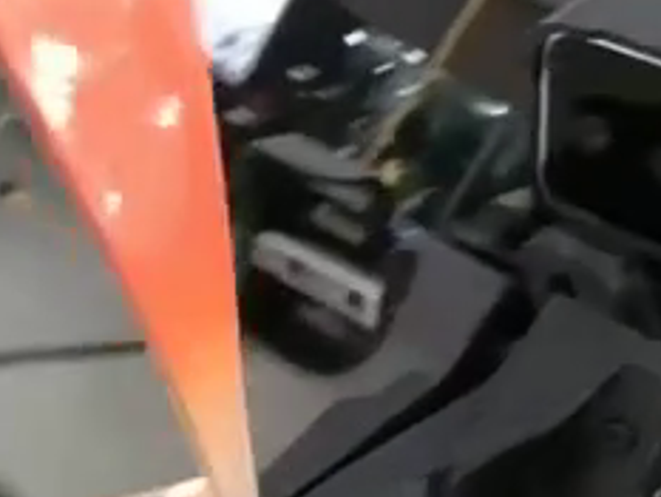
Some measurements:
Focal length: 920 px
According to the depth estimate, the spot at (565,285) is 20 centimeters from the camera.
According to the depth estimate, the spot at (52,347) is 325 centimeters from the camera.
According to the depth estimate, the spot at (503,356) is 20 centimeters from the camera.
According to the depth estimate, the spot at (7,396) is 279 centimeters from the camera.
